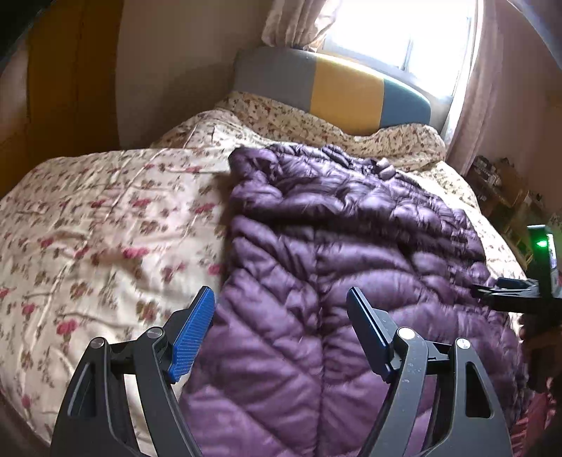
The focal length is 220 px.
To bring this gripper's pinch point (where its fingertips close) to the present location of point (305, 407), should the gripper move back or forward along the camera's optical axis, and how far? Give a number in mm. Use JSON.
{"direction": "back", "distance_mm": 20}

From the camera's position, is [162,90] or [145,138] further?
[145,138]

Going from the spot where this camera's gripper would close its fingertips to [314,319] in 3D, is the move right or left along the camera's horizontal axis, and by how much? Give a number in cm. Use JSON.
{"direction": "right", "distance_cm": 2.9}

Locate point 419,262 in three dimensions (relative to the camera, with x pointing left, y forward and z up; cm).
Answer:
(-19.5, 26.1, -3.8)

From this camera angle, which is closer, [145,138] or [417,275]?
[417,275]

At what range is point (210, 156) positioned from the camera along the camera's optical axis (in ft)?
1.280

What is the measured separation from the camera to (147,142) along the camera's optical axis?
126.7 cm

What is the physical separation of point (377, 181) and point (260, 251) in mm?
257

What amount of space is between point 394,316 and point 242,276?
0.149 meters

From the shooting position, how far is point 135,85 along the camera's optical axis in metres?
0.952

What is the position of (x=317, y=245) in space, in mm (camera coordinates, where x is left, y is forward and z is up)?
(-39, 238, -11)

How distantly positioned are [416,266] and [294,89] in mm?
938

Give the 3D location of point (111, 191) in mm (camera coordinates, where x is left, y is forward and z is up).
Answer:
(288, 276, 74)

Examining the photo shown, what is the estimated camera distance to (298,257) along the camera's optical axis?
0.715ft

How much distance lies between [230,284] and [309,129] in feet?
2.983

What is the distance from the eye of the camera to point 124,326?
0.465ft

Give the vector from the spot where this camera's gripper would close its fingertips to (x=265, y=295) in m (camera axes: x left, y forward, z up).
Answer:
(0.014, 0.049, -0.017)

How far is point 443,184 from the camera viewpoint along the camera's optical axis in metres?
0.871

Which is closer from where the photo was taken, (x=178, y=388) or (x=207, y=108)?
(x=178, y=388)

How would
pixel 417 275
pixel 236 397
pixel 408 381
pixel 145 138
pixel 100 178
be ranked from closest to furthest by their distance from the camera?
pixel 408 381
pixel 236 397
pixel 417 275
pixel 100 178
pixel 145 138

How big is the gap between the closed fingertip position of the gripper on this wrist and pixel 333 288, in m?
0.083

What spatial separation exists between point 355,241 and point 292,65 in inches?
37.94

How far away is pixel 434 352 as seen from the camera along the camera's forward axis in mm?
58

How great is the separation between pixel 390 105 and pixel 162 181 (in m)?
1.142

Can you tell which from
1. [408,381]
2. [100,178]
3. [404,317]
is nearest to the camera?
[408,381]

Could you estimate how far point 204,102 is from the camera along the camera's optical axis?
1.131 m

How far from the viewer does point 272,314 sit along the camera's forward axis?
16.8 centimetres
